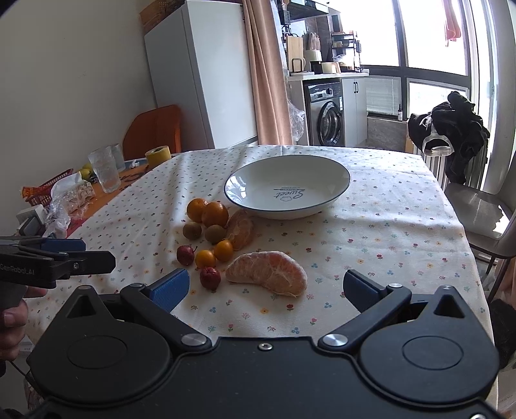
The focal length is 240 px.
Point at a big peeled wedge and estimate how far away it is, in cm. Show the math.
Position in the image: (268, 273)
Endpoints: (263, 287), (273, 251)
Size in pixels = sqrt((273 - 263)^2 + (287 - 251)^2) = 37 px
Real size: about 4.2 cm
Depth = focal length * real size / size in pixels = 240 * 4.2 / 37 = 27.2 cm
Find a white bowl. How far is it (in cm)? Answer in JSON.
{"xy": [287, 190], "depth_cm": 42.5}
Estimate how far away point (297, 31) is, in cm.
213.7
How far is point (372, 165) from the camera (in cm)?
47.7
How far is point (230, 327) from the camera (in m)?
0.22
